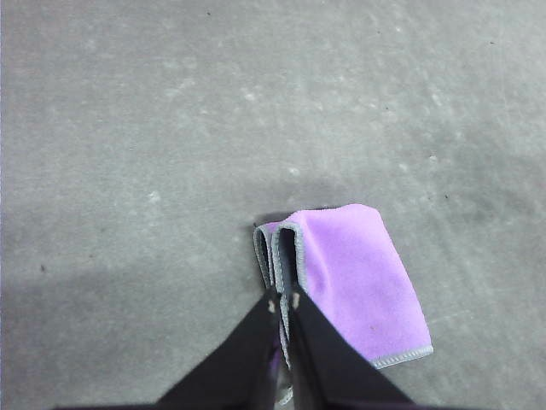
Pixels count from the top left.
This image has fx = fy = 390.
Q: Please verify whether the lens is less than 200 mm from the surface at 499,321.
(A) Yes
(B) No
A: B
Q: Okay, the surface at 199,41 versus the surface at 470,121: which one's closer to the camera?
(A) the surface at 199,41
(B) the surface at 470,121
A: A
Q: Which of the surface at 332,348 and the surface at 395,89 is at the front, depth-wise?
(A) the surface at 332,348
(B) the surface at 395,89
A: A
